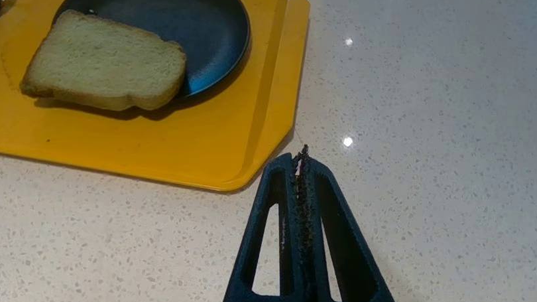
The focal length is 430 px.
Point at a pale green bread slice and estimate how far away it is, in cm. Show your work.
Pixel: (103, 66)
Edges: (38, 49), (179, 87)
Size in the image = sqrt((179 - 38)^2 + (87 - 49)^2) = 146 px
Actual size ≈ 13.9 cm
Depth = focal length * actual size / size in the image = 430 * 13.9 / 146 = 40.9 cm
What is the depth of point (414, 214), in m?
0.377
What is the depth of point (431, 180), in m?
0.395
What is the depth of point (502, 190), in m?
0.396
